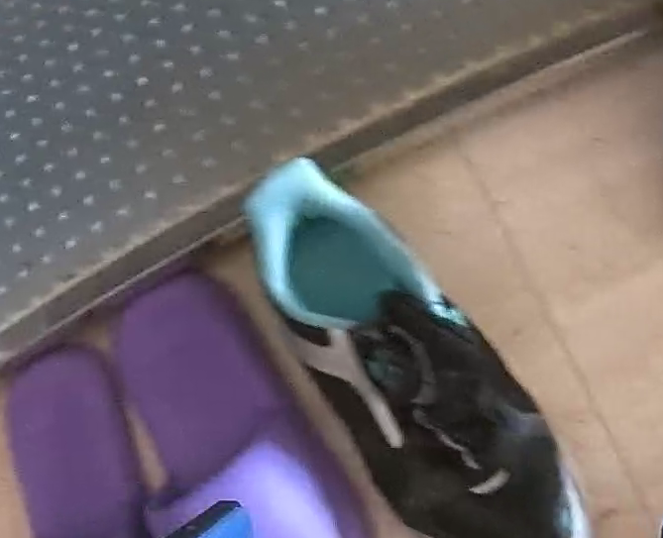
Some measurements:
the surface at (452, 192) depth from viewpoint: 17.4 inches
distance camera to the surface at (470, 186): 17.3 inches
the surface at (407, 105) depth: 16.0 inches
